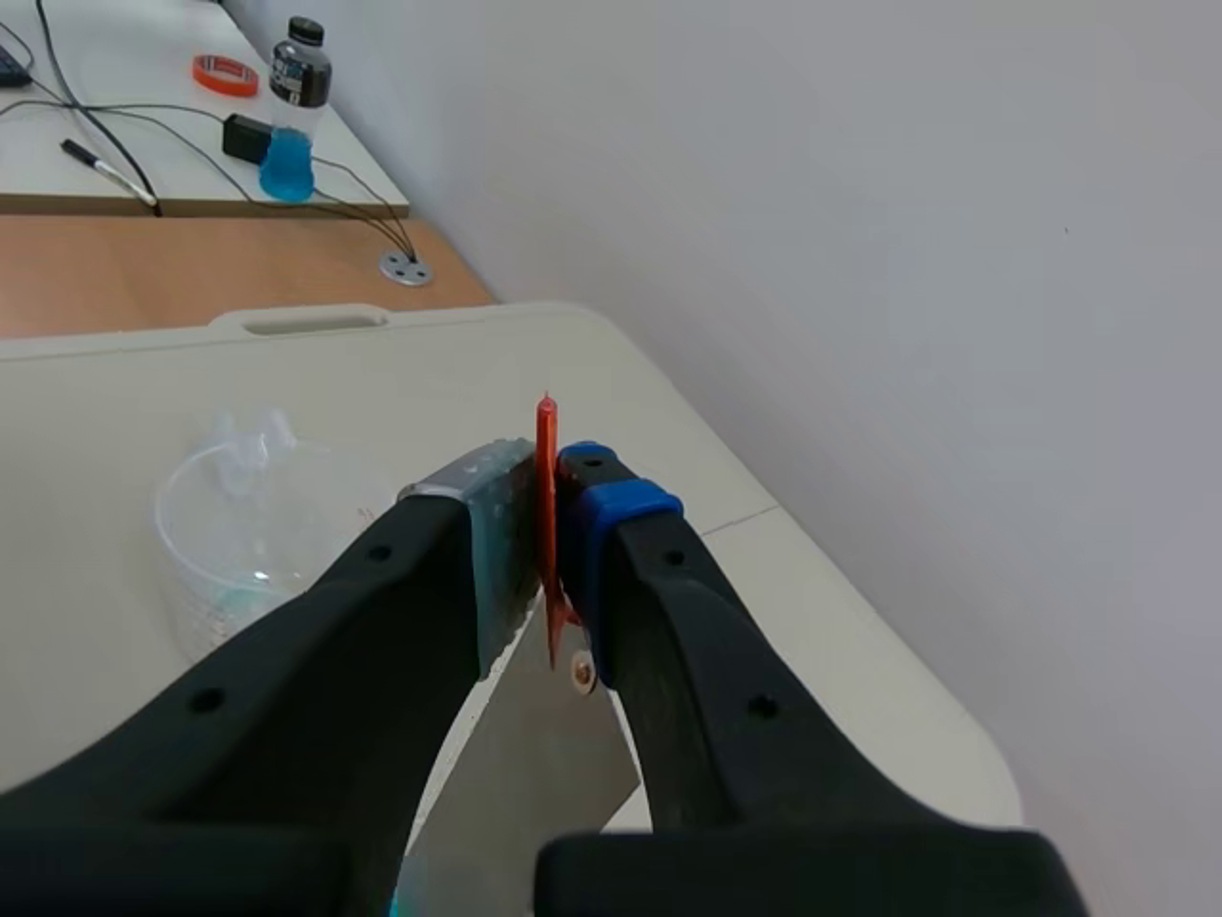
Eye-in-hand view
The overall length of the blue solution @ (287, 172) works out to 9.2 cm.
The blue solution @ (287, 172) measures 6.1 cm across.
